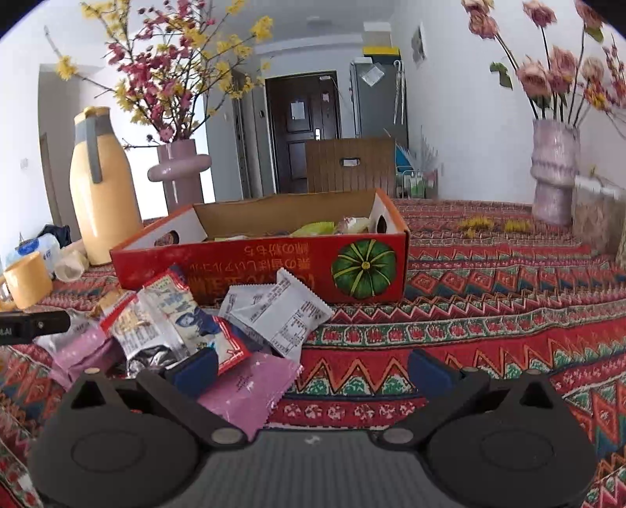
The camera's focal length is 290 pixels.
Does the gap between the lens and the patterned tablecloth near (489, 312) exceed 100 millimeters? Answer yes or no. Yes.
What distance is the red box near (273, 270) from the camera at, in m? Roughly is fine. About 0.26 meters.
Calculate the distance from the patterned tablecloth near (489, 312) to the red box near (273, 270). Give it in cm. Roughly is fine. Roughly 21 centimeters in a straight line.
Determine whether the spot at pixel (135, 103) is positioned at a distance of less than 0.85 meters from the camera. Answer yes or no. Yes.
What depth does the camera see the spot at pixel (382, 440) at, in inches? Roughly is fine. It's about 2 inches away.
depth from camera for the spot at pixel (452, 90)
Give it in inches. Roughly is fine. Maybe 50 inches.
